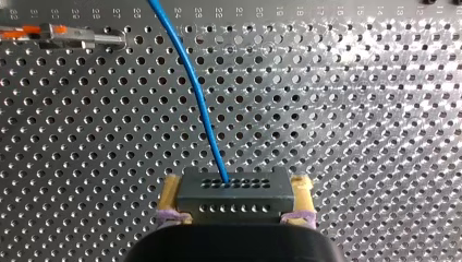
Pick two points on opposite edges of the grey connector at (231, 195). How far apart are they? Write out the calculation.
Physical size ≈ 4.1 cm
Endpoints: (175, 195), (293, 195)
Size in the image = 293 − 175 = 118 px
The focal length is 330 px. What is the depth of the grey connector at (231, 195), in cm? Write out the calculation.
Distance from the camera = focal length × physical size ÷ size in the image = 330 × 4.1 ÷ 118 = 11.5 cm
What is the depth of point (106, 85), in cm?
34.0
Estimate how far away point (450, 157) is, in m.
0.371
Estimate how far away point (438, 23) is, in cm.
33.1
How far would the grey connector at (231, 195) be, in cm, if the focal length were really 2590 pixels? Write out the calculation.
Distance from the camera = focal length × physical size ÷ size in the image = 2590 × 4.1 ÷ 118 = 90.0 cm
